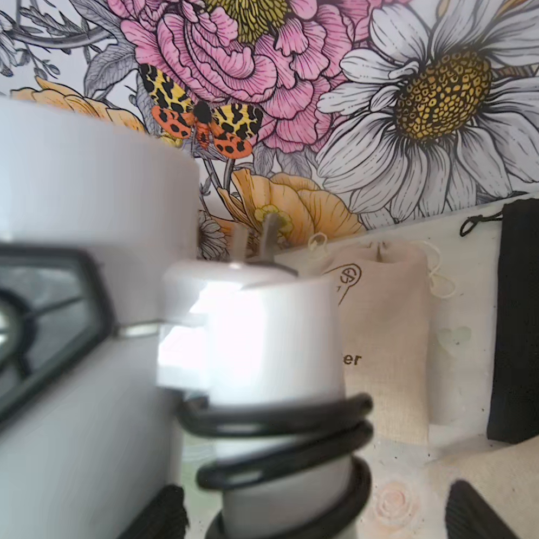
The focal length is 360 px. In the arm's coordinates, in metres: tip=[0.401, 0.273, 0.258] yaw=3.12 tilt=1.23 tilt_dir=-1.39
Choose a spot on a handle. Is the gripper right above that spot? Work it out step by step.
Handle: pixel (272, 334)
Going straight down, the gripper lands at: (313, 500)
Offset right in the picture ≈ 0.011 m, ignoring height (the point only appears left of the landing spot because of the viewpoint)
Offset up in the picture ≈ 0.021 m
Picture right, in the arm's axes = (cos(yaw), sin(yaw)) = (cos(3.12), sin(3.12)) = (-1.000, 0.022)
Picture up, in the arm's axes = (-sin(yaw), cos(yaw)) = (-0.022, -1.000)
Move = offset right × picture right + offset up × picture up = 0.011 × (-1.000, 0.022) + 0.021 × (-0.022, -1.000) = (-0.011, -0.021) m
Goal = tip + move = (0.401, 0.273) + (-0.011, -0.021) = (0.390, 0.252) m
Length of the move = √((-0.011)² + (-0.021)²) = 0.024 m
Lined up (within 0.02 m)? 0.024 ≥ 0.02, so no
